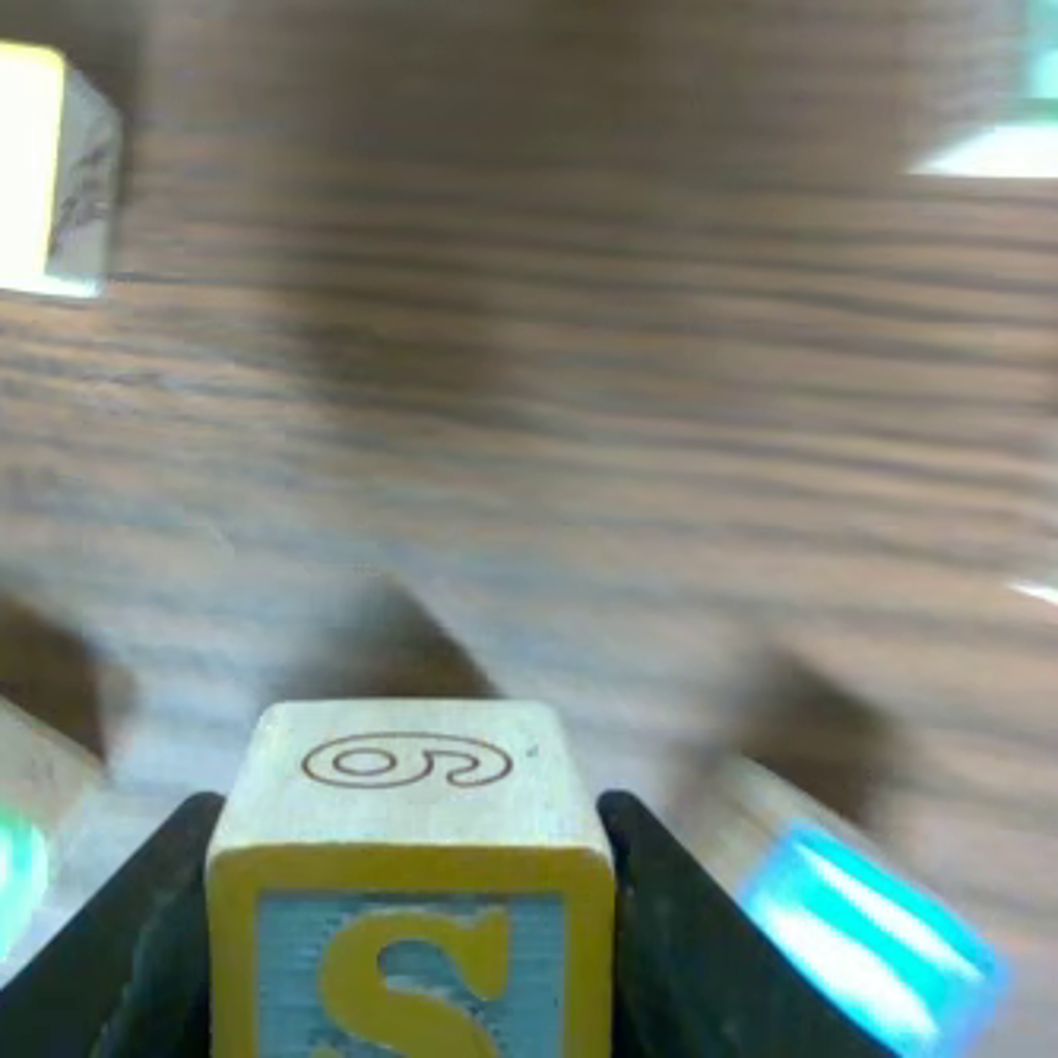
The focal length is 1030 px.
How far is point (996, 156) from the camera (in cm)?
15.7
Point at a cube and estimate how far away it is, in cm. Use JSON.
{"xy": [410, 885], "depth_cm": 7.5}
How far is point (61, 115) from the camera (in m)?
0.138
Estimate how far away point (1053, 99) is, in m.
0.137
